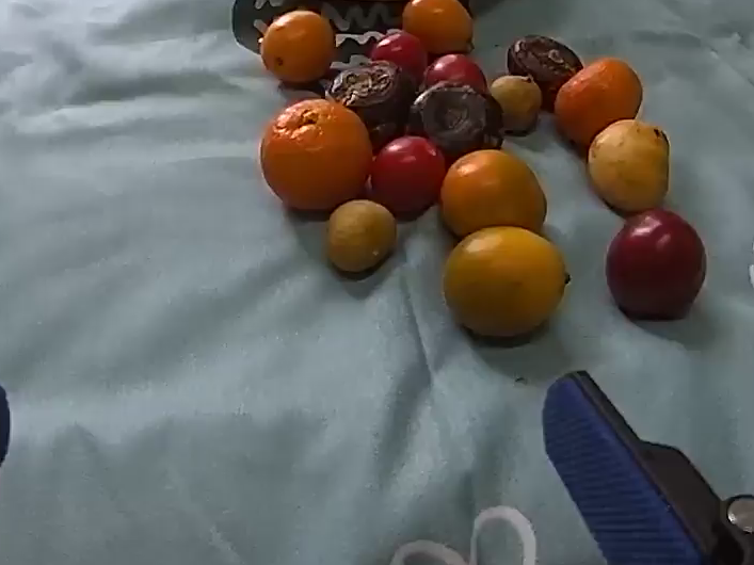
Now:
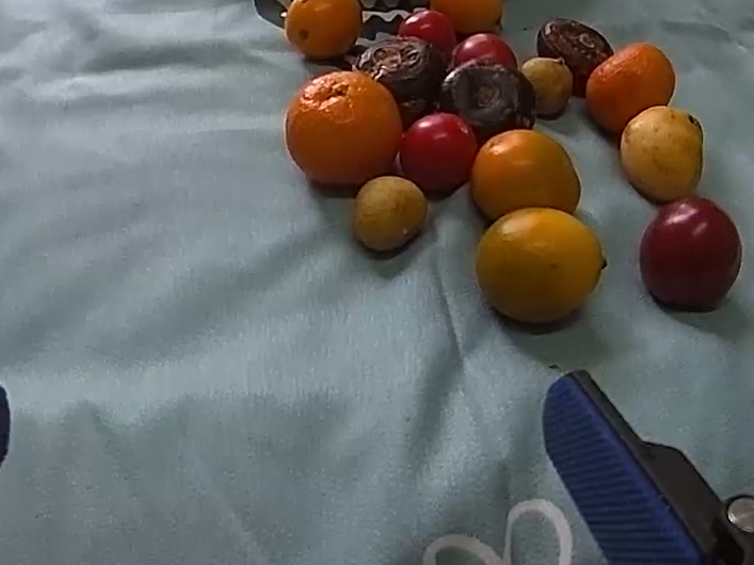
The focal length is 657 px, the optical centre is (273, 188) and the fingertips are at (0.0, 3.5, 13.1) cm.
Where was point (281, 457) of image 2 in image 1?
[256, 473]
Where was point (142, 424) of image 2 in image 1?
[126, 445]
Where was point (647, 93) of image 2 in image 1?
[614, 107]
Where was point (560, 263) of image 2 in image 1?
[524, 280]
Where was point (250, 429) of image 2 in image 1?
[227, 447]
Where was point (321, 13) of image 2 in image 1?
[295, 40]
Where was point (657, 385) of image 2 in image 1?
[623, 394]
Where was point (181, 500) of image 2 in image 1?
[163, 516]
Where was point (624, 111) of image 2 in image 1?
[591, 126]
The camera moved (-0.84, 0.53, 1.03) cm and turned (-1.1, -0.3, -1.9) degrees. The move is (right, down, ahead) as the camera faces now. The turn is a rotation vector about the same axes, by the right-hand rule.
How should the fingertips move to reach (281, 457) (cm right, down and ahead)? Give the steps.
Match in image 1: (256, 473)
Lens distortion: large, but it has little effect on this depth
With the camera's turn undone = (256, 473) rotated by (1.1, 0.3, 1.9) degrees = (250, 457)
Shift in x = 250 - 281 = -31 px
Pixels from centre = 250 - 273 = -23 px
Depth = (focal length × move right - pixels from centre × move ahead) / shift = (657 × (-0.84) - (-23) × 1.03) / (-31) = (-551.88 - (-23.69)) / (-31) = -528.19 / (-31) = 17.0 cm
Right of the camera ≈ 0.2 cm
Down from the camera ≈ 7.4 cm
Offset = (right, down, depth) - fingertips = (0.2, 7.4, 17.0) - (0.0, 3.5, 13.1) = (0.2, 3.9, 3.9) cm
Between the fingers? no
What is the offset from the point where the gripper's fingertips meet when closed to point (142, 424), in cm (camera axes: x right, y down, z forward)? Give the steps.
Match in image 1: (126, 445)
Lens distortion: too large to triangulate
Depth by eye ≈ 18.1 cm
Right of the camera ≈ -3.9 cm
Down from the camera ≈ 6.9 cm
Offset = (right, down, depth) - fingertips = (-3.9, 6.9, 18.1) - (0.0, 3.5, 13.1) = (-3.9, 3.4, 5.0) cm
Between the fingers? no
